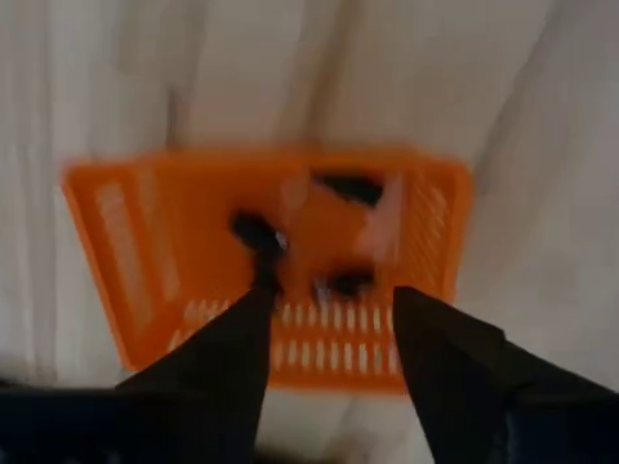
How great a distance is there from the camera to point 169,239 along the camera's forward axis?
225mm

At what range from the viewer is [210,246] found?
22.9cm

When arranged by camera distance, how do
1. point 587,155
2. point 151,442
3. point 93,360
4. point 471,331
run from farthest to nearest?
point 93,360 → point 587,155 → point 471,331 → point 151,442

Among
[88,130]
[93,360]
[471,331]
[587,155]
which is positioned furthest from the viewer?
[93,360]

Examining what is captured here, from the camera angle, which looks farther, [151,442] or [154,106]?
[154,106]

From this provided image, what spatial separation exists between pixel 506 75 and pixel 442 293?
0.10m

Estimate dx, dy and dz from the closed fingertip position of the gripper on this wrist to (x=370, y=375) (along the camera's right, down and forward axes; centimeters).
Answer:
(2.0, 4.7, 8.5)

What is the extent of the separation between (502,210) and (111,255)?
182 millimetres

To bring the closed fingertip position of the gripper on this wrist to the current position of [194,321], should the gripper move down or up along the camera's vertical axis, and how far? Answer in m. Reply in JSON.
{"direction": "down", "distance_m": 0.030}

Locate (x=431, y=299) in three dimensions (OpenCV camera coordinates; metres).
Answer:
(0.028, 0.016, 0.096)

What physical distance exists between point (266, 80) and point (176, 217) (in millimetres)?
87

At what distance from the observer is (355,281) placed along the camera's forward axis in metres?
0.22

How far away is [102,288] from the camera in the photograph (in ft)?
0.59

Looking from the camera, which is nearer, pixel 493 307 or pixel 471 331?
pixel 471 331

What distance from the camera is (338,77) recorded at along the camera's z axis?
0.602ft

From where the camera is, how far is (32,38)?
0.628 feet

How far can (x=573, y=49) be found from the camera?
16.7cm

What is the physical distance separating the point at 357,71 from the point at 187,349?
0.15m

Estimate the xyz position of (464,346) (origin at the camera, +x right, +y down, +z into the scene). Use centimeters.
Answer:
(2.7, 2.0, 7.3)

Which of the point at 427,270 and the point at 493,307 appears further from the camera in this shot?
the point at 493,307

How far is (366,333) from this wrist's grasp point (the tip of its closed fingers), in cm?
11.2

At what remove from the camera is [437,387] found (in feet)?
0.26

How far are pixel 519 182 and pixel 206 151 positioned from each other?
0.15 meters

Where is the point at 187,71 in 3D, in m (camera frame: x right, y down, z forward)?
(-0.056, -0.073, 0.190)

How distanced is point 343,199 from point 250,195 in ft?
0.15

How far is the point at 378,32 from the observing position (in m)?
0.17

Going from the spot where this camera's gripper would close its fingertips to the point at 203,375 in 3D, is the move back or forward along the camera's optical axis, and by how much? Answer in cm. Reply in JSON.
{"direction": "back", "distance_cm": 4.9}
